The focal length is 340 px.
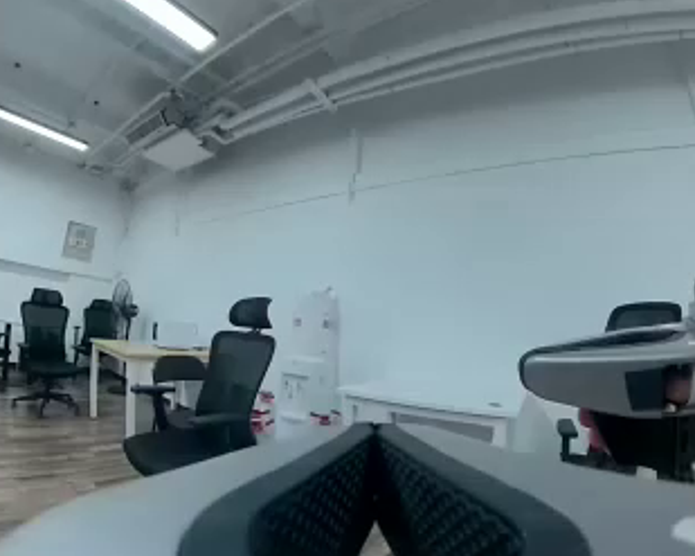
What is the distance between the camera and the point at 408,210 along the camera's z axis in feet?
7.677

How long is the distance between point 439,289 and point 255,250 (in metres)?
1.769

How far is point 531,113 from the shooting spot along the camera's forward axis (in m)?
1.963

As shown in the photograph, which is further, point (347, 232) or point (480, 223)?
point (347, 232)

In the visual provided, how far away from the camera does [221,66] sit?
2.988 m

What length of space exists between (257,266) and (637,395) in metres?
3.068

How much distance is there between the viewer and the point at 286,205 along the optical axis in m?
2.975

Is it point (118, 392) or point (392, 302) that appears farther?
point (118, 392)

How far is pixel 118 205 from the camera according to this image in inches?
190.73

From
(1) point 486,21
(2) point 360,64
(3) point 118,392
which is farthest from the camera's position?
(3) point 118,392

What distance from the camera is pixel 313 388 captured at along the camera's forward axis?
221.5 centimetres

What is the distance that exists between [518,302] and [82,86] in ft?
15.637

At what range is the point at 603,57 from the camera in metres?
1.718

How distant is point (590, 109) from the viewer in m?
1.748

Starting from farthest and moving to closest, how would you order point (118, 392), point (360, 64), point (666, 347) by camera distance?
point (118, 392)
point (360, 64)
point (666, 347)

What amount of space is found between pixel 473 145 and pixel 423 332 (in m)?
1.324

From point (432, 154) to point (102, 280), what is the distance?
511.6 cm

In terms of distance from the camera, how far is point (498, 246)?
1.964 metres

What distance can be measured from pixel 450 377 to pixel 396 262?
84.5cm

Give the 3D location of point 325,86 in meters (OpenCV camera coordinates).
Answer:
(-0.169, -1.345, 2.192)

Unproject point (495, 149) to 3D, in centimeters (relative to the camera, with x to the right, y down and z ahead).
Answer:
(99.0, -86.2, 206.4)

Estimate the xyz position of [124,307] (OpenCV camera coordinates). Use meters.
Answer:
(-2.785, 0.376, 3.855)
